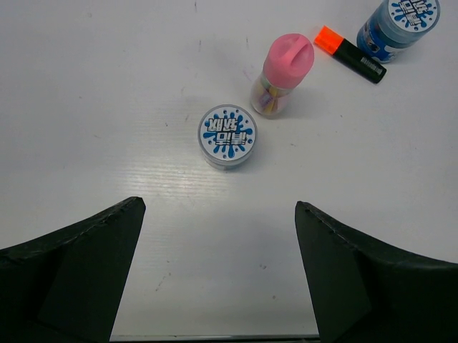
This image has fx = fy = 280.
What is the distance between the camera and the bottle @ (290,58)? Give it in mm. 241 millimeters.
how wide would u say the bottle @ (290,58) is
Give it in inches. 1.5 inches.
